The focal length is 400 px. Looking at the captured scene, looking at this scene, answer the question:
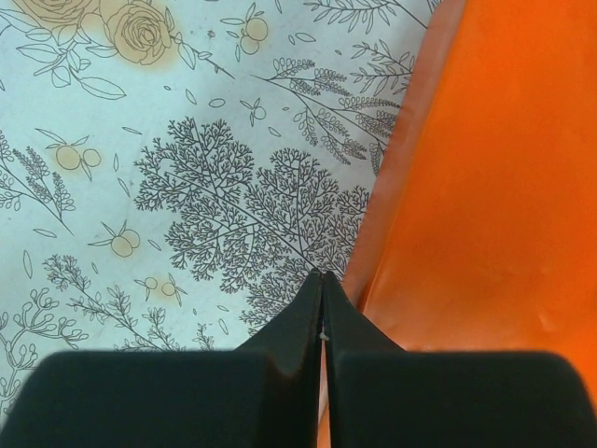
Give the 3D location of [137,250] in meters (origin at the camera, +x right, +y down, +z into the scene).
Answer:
(-0.078, 0.013, 0.202)

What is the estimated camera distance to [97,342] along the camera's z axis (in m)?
0.210

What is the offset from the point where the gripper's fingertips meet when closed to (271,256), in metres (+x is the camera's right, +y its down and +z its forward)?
(-0.023, -0.005, 0.050)

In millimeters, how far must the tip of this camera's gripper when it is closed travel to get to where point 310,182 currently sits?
59

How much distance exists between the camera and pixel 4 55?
190 mm

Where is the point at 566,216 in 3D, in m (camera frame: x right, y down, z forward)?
(0.124, -0.004, 0.175)

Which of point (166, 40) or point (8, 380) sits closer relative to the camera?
point (166, 40)

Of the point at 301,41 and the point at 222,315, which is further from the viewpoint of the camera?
the point at 222,315

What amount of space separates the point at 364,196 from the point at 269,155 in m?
0.049

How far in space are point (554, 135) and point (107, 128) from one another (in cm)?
20.4

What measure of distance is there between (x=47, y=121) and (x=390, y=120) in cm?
15.9

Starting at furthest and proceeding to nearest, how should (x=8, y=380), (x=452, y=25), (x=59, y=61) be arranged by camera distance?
(x=8, y=380) > (x=59, y=61) > (x=452, y=25)

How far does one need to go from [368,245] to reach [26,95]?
17.2cm

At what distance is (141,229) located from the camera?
0.200m

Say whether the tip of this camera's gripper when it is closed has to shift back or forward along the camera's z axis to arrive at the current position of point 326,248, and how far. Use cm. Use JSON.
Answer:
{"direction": "forward", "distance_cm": 4.8}

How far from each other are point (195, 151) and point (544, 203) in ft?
0.537

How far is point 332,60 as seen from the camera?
183 millimetres

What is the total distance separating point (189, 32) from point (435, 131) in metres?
0.119

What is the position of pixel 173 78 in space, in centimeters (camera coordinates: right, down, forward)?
(-5.7, -6.6, 18.8)

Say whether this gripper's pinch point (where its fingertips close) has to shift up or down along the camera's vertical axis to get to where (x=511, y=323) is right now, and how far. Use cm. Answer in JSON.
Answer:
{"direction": "down", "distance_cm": 2.8}

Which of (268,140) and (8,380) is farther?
(8,380)

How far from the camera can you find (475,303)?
18.6 centimetres

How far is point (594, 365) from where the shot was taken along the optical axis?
188 millimetres

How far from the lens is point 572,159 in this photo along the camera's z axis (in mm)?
171

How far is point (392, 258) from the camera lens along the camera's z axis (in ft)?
0.613

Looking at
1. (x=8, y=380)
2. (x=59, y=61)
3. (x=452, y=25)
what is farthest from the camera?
(x=8, y=380)

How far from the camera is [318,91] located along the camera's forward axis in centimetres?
18.5
